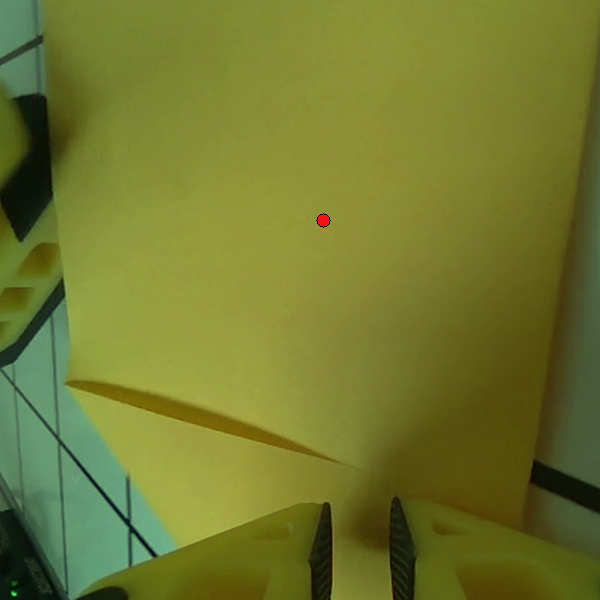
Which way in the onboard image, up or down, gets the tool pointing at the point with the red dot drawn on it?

up

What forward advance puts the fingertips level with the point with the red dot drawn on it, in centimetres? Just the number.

2.8

